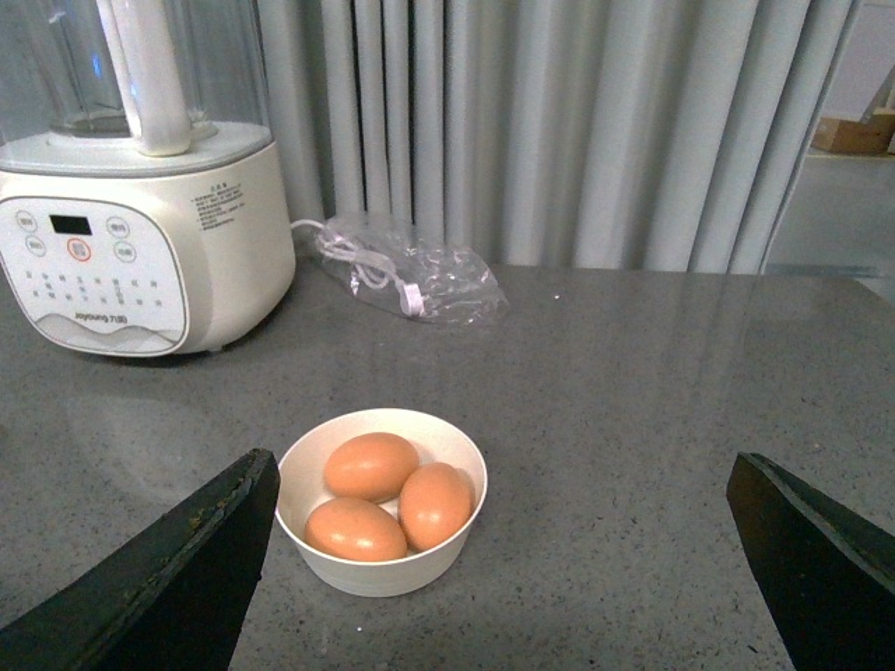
How big is the sideways gap from the hand to the bowl at pixel (376, 571), and which way (m)? Answer in a sentence.
My estimate is 0.043 m left.
Along the tool's pointing axis, how far past the tip is the bowl at pixel (376, 571) (m)? Tell me briefly.
About 0.103 m, forward only.
Operator here: in the gripper camera, should I jog up or down to aim at the bowl at pixel (376, 571)? Tell me briefly.
Down, in its own frame.
